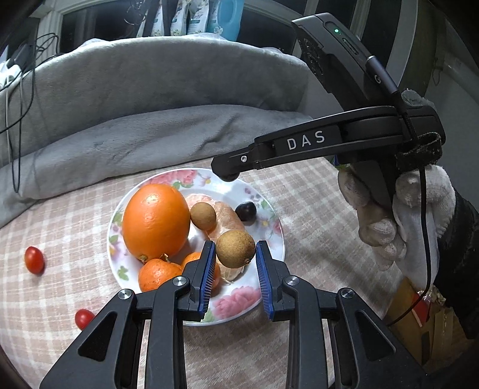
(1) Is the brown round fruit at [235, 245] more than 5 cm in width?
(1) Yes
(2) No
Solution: (2) No
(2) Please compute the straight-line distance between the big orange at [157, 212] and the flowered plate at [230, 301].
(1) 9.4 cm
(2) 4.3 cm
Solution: (1) 9.4 cm
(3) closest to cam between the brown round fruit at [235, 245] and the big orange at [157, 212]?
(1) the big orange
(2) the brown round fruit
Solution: (2) the brown round fruit
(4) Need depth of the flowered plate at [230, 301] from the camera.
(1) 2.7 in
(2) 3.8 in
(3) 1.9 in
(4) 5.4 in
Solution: (4) 5.4 in
